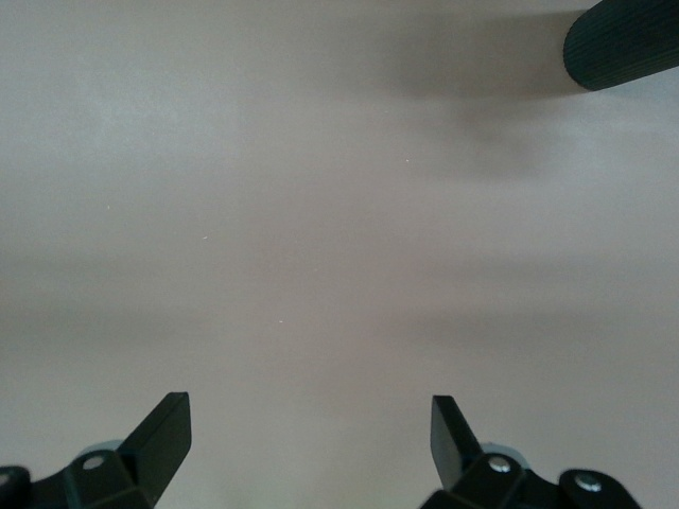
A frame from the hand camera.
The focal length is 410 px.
Operator: I want to know how far the spot at (155, 413) is from the camera. Tell me briefly.
Robot: The camera is 132 millimetres from the spot at (155, 413).
Operator: Order the spot at (7, 381) and the spot at (508, 65) by distance to the camera: which is closest? Tell me briefly.
Robot: Looks like the spot at (508, 65).
Operator: Depth of the spot at (319, 209) from the viewer? Tell me briefly.
Robot: Depth: 542 millimetres.
